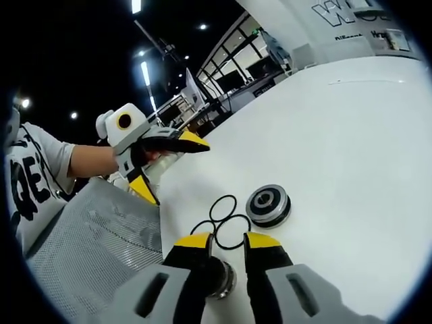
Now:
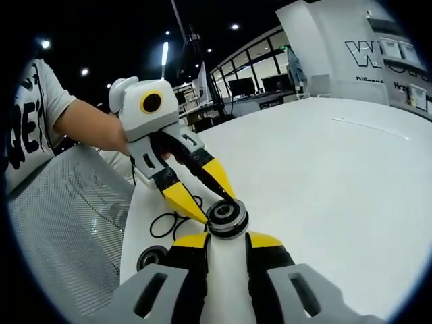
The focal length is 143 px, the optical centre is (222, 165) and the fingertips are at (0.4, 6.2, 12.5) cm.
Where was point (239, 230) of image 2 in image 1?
[283, 216]
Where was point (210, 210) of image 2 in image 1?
[249, 201]
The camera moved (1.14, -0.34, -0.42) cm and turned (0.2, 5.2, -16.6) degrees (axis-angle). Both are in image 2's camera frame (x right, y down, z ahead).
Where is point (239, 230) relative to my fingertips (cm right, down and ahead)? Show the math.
In image 1: (283, 216)
Lens distortion: too large to triangulate
Depth ≈ 12.3 cm
Right of the camera ≈ 1.6 cm
Down from the camera ≈ 6.0 cm
Offset = (right, down, depth) - fingertips = (1.6, 6.0, 12.3) - (0.4, 6.2, 12.5) = (1.2, -0.2, -0.2) cm
Between the fingers? yes
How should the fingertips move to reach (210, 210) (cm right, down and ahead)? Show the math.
In image 1: (249, 201)
Lens distortion: too large to triangulate
Depth ≈ 14.2 cm
Right of the camera = (x - centre x) · depth / focal length = (210 - 222) · 14.2 / 143 = -1.2 cm
Down from the camera = (y - centre y) · depth / focal length = (210 - 165) · 14.2 / 143 = 4.5 cm
Offset = (right, down, depth) - fingertips = (-1.2, 4.5, 14.2) - (0.4, 6.2, 12.5) = (-1.6, -1.7, 1.7) cm
Between the fingers? no
